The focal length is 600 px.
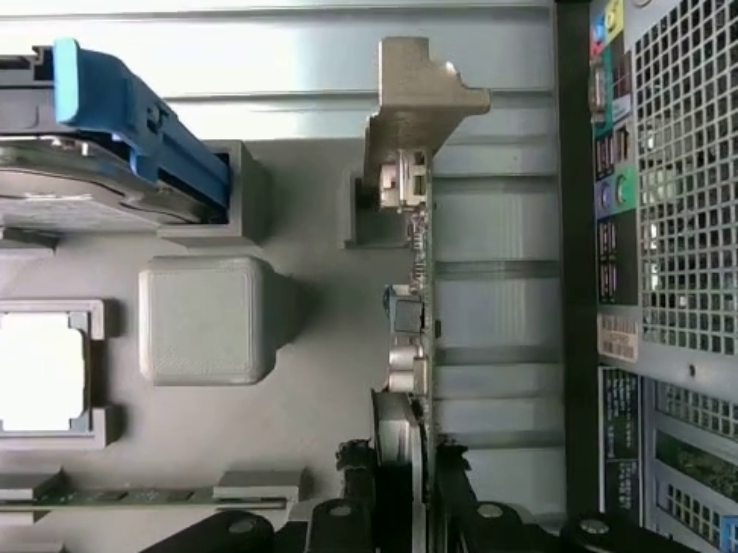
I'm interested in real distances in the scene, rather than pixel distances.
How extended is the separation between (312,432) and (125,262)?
0.115 metres

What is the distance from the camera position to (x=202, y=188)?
0.203 m

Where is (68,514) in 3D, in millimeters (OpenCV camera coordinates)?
(-137, 109, 267)

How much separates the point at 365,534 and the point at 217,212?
0.161 meters

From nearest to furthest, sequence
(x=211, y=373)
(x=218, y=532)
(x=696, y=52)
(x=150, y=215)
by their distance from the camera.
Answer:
(x=218, y=532)
(x=211, y=373)
(x=696, y=52)
(x=150, y=215)

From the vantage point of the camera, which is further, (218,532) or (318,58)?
(318,58)

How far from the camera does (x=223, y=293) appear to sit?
0.429 feet

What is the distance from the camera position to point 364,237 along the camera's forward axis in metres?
0.256

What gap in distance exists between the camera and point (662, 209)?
20.6 cm

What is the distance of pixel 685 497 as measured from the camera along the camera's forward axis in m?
0.226

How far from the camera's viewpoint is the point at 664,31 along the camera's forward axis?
20.4 cm

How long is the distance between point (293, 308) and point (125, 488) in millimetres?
113

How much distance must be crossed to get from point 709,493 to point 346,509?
0.163m

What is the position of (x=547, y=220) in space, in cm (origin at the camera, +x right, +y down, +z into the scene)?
(8.3, -2.6, 27.7)

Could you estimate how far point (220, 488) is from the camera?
0.806 feet

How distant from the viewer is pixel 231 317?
13.1 cm

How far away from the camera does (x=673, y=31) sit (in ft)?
0.644

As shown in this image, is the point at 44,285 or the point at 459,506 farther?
the point at 44,285

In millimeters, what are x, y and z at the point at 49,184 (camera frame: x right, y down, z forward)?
(-81, -23, 151)

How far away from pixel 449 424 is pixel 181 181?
166mm

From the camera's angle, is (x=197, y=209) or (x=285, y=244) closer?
(x=197, y=209)

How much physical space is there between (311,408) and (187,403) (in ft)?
0.186

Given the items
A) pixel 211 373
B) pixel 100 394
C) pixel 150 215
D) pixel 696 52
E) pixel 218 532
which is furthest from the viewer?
pixel 100 394
